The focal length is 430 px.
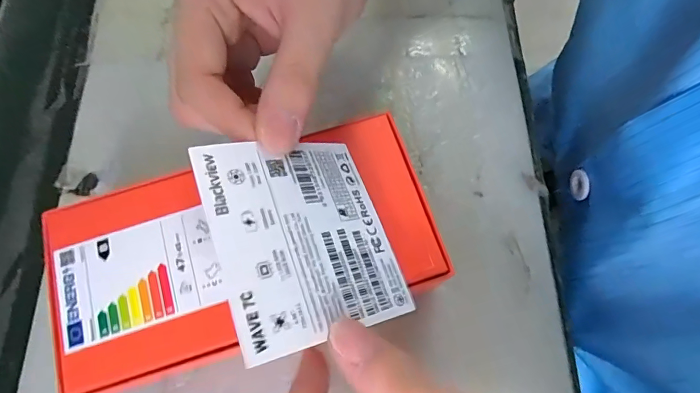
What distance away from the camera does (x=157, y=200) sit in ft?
0.696

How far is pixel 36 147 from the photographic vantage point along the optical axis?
29.4 centimetres

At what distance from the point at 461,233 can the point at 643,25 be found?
0.149 meters

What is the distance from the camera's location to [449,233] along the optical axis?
0.876ft

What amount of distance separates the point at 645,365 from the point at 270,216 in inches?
8.77

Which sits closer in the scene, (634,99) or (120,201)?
(120,201)

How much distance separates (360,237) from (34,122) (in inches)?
10.38

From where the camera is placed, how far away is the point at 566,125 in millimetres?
303

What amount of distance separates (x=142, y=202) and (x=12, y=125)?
0.544ft

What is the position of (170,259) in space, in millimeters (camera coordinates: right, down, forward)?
(-84, 29, 202)

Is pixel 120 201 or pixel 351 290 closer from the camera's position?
pixel 351 290

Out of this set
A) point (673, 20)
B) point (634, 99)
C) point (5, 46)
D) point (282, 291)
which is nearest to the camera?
point (282, 291)

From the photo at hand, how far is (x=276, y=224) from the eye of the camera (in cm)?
15.5

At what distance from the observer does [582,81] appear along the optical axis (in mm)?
287

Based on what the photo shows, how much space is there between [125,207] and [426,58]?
22.0 cm

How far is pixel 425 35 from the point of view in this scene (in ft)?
1.034

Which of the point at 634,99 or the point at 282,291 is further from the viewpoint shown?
the point at 634,99

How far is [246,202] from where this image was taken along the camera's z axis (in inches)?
6.04

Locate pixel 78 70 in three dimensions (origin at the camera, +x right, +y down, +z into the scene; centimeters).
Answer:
(-19.3, -9.0, 30.7)

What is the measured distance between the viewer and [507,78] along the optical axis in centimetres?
30.0

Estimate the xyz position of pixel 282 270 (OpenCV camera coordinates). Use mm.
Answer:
(-23, 25, 147)

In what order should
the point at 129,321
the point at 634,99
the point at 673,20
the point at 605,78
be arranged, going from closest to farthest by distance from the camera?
the point at 129,321, the point at 673,20, the point at 634,99, the point at 605,78

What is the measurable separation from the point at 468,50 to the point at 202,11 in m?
0.208
